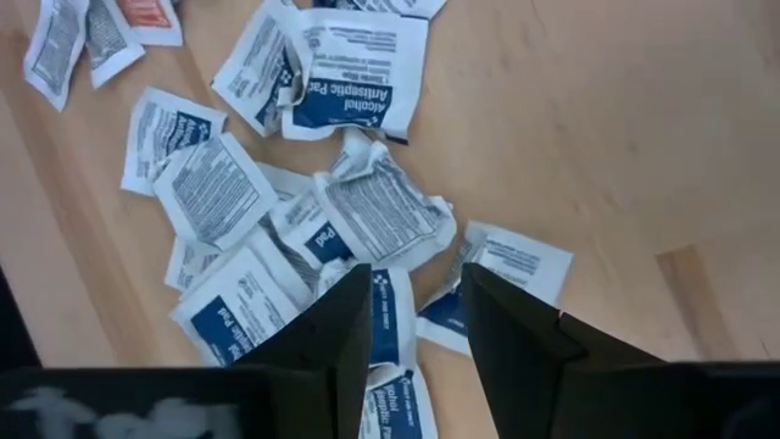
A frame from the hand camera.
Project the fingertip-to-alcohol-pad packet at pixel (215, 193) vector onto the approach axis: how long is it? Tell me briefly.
6.3 centimetres forward.
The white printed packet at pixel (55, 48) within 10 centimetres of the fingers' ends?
No.
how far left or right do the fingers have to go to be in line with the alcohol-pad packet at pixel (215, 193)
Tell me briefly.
8.2 centimetres left, more or less.
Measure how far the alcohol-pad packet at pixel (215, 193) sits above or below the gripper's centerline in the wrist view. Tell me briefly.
0.8 centimetres up.
